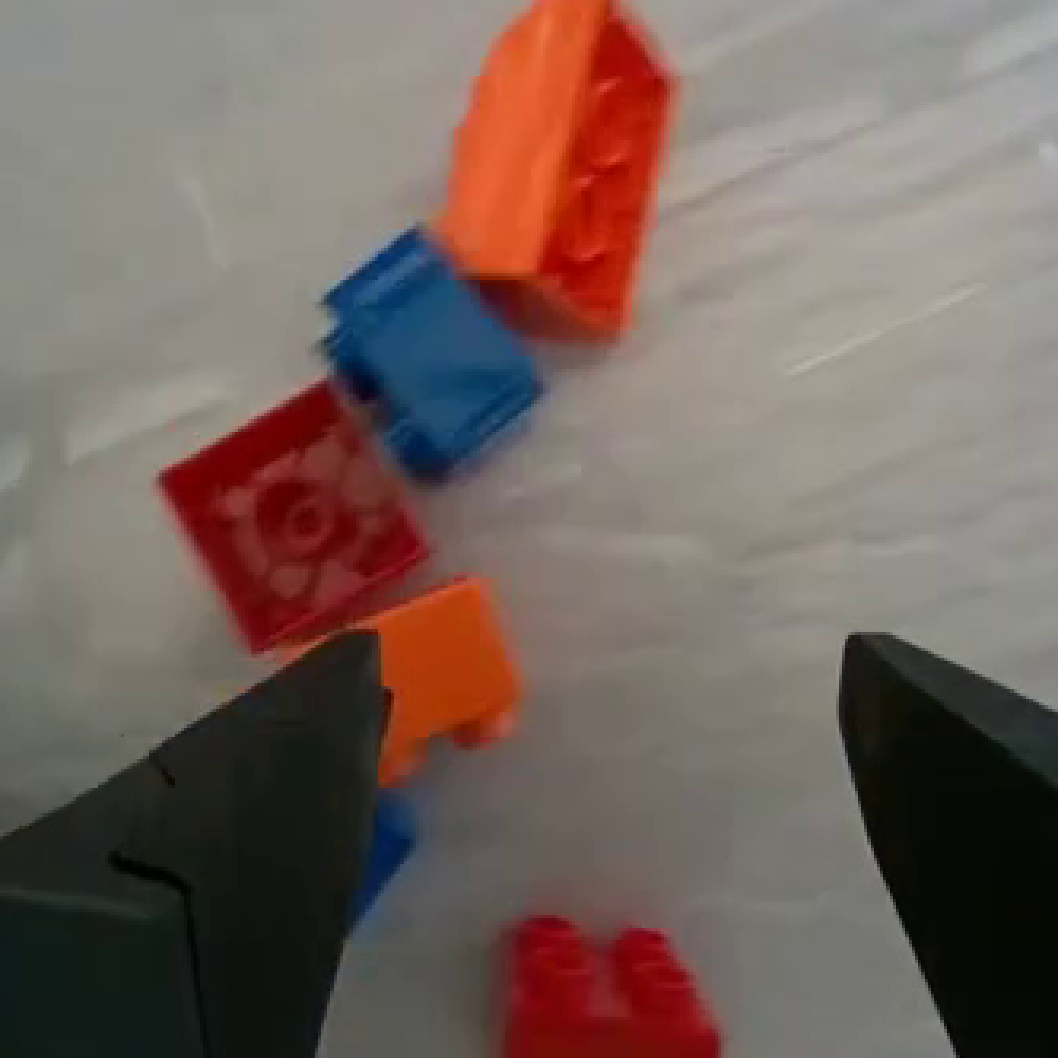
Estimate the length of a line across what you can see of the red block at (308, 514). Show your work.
Real span ≈ 3.1 cm
Opposite edges: (210, 570), (387, 470)
Apparent span = √((387 - 210)² + (570 - 470)²) = 203 px
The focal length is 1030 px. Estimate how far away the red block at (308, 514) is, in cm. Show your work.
Depth = focal length × real span / apparent span = 1030 × 3.1 / 203 = 15.7 cm
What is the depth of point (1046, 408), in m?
0.183
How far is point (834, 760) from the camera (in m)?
0.178
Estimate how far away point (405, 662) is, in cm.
14.7
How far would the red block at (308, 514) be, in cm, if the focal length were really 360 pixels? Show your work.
Depth = focal length × real span / apparent span = 360 × 3.1 / 203 = 5.5 cm
